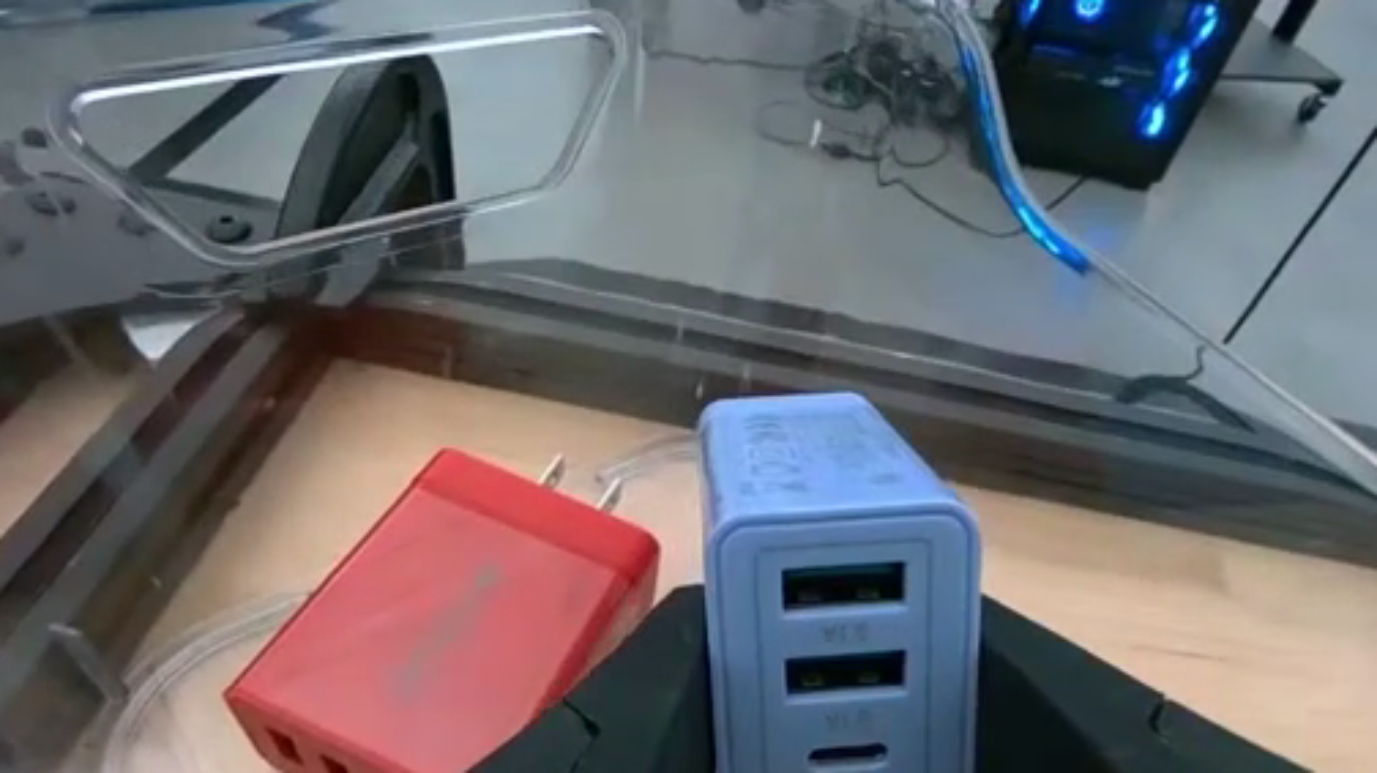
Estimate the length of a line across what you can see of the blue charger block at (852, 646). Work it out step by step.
Real size ≈ 2.6 cm
Edge pixels: (711, 652), (976, 641)
Size in pixels = √((976 - 711)² + (652 - 641)²) = 265 px
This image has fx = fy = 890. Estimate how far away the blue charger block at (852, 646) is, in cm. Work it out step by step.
Depth = focal length · real size / size in pixels = 890 · 2.6 / 265 = 8.7 cm
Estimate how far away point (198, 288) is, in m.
0.19
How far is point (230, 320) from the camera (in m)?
0.19
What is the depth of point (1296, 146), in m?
2.43
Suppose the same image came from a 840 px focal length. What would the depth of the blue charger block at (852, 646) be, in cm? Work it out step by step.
Depth = focal length · real size / size in pixels = 840 · 2.6 / 265 = 8.2 cm
